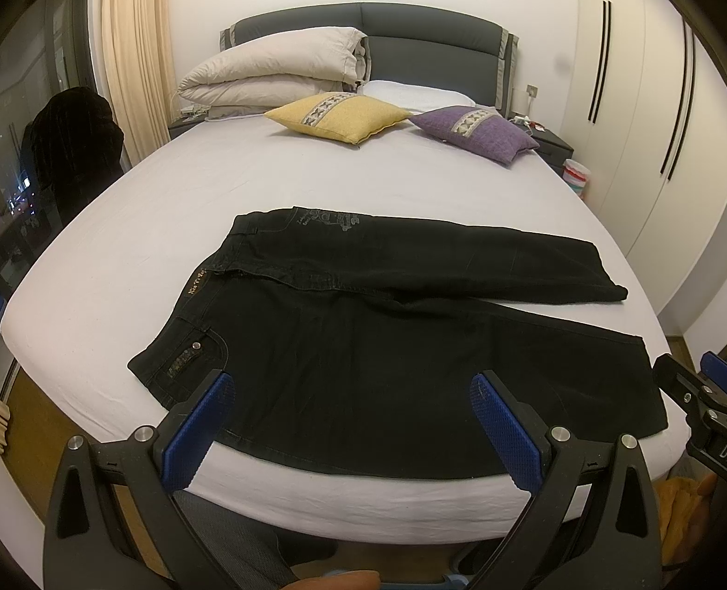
Prompt: Point (x=312, y=253) is how far from the camera? Answer in cm.
Response: 45.5

Prompt: Which one's nearer, point (x=293, y=245) or point (x=256, y=423)?
Response: point (x=256, y=423)

Prompt: What's the spatial distance between point (x=256, y=423) and point (x=312, y=253)? Answer in cm.
Response: 27.5

Prompt: How big is the depth gap between point (x=152, y=371) and point (x=263, y=502)? Answer in cm.
Response: 7.6

Prompt: For this image, determine the depth of point (x=567, y=407). Answer in cm.
Response: 27.6

Prompt: Can you tell how far point (x=154, y=246) is from the camera? Answer in cm.
Response: 51.0

